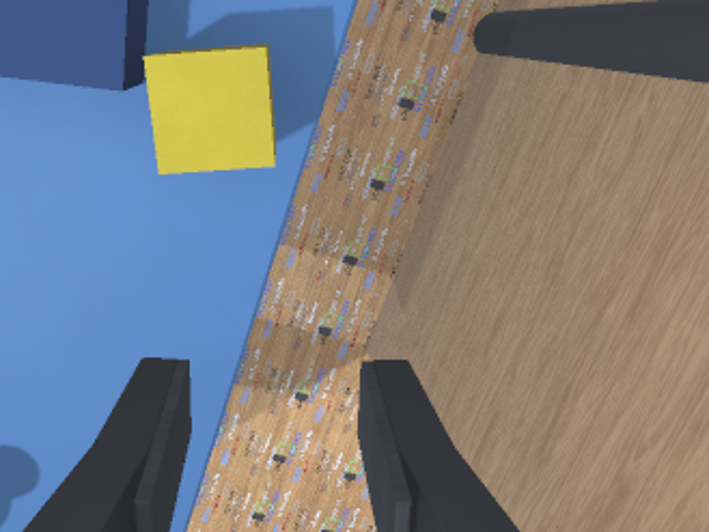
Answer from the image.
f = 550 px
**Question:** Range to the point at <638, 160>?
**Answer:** 58.5 centimeters

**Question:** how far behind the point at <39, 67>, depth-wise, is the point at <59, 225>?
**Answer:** 5.9 centimeters

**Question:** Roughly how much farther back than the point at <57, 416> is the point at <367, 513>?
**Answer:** 121.4 centimeters

